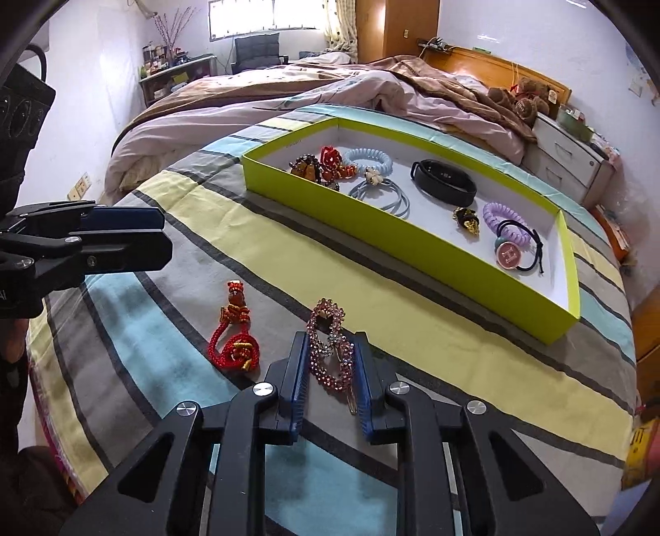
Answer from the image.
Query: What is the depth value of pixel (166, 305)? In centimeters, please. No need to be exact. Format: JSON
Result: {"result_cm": 14}
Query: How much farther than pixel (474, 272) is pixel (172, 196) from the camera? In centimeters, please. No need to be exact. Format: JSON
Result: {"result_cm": 8}
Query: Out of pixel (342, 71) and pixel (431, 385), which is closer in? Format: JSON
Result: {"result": "pixel (431, 385)"}
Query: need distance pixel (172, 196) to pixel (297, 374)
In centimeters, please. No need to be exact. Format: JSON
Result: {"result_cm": 22}
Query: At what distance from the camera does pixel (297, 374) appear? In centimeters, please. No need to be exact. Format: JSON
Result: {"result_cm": 9}
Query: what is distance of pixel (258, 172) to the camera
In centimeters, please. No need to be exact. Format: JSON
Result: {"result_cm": 19}
